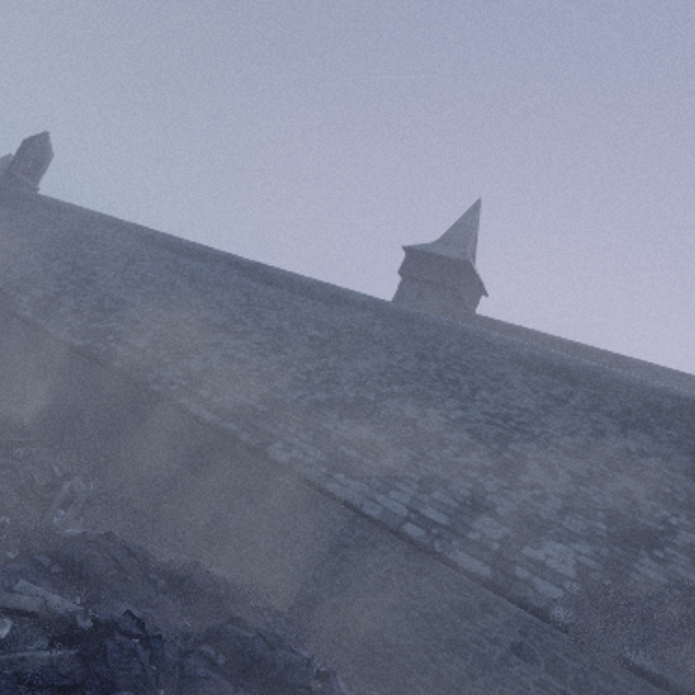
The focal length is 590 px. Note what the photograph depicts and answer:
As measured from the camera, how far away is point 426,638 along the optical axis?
37.2ft

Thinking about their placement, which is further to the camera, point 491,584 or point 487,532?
point 487,532

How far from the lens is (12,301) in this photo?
70.9 feet

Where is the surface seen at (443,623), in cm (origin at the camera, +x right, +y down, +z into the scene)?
(176, 518, 1131)

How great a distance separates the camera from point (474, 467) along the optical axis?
543 inches

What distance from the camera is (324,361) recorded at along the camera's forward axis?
708 inches

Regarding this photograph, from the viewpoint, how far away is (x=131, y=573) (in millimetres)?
9389

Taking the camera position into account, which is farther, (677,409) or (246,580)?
(677,409)

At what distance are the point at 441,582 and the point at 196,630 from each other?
15.9 ft

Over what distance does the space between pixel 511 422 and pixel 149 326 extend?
40.0ft

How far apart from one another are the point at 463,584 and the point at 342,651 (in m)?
2.85

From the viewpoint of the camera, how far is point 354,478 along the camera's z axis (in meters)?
13.4

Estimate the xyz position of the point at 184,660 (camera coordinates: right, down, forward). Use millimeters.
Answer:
(-2189, 4176, 7824)

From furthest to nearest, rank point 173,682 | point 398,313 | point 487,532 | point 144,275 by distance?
point 144,275, point 398,313, point 487,532, point 173,682

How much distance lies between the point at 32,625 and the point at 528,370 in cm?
1424

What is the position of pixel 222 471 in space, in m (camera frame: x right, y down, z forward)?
(-3.17, 3.08, 14.70)

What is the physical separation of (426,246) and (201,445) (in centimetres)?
2326

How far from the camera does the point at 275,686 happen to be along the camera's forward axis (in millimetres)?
8370

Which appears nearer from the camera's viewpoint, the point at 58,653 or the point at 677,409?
the point at 58,653

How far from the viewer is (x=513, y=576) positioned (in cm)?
1114

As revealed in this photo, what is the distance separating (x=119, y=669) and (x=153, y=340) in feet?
44.5

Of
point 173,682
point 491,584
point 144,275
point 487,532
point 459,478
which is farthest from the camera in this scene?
point 144,275

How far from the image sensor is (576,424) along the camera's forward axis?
50.1 ft
